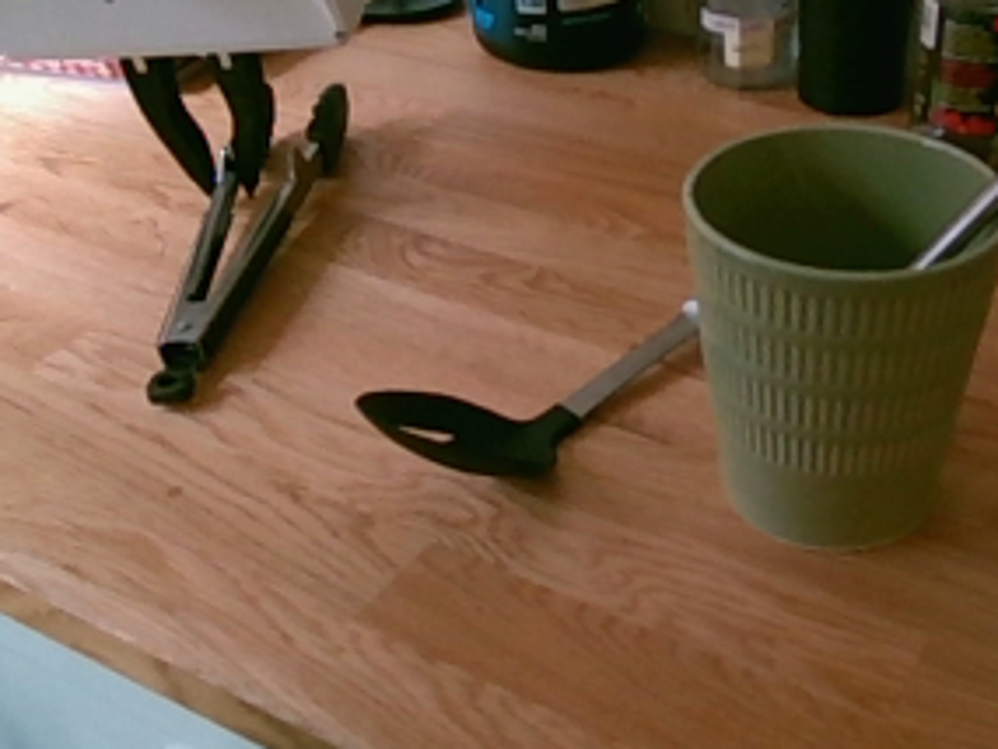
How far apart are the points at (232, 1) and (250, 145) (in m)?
0.093
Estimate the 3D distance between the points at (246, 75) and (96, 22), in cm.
7.8
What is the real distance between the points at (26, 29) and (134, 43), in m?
0.057
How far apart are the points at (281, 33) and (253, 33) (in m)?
0.015
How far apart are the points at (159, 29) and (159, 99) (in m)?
0.050
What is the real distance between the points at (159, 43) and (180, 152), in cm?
7.4
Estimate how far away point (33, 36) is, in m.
0.722
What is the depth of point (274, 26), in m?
0.711
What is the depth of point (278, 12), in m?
0.706
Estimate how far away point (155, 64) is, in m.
0.742
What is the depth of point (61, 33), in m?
0.720
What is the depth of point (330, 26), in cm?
70.8
